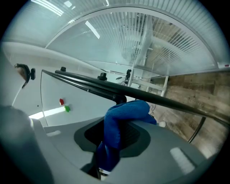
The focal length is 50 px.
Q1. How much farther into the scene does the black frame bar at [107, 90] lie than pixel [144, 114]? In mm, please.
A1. 44 millimeters.

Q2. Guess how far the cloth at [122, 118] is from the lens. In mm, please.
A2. 76 millimeters.

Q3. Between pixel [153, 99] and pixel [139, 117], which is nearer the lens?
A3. Pixel [139, 117].

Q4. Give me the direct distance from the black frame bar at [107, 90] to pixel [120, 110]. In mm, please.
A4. 59 millimeters.

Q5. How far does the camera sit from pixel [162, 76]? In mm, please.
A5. 1041 millimeters.

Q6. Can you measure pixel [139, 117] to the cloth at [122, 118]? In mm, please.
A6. 27 millimeters.

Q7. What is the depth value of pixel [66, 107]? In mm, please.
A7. 175 millimeters.

